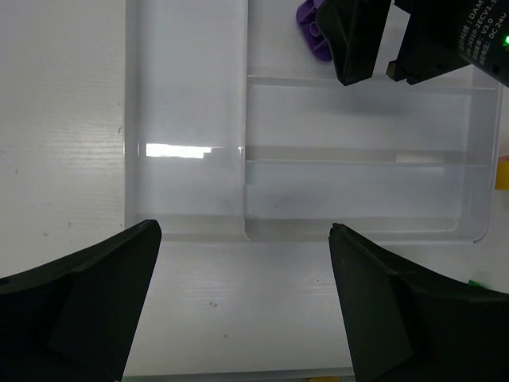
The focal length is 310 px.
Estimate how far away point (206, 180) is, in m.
0.332
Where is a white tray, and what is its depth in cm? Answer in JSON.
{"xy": [250, 146], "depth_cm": 33.1}
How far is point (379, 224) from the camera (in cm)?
35.7
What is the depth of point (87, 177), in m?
0.319
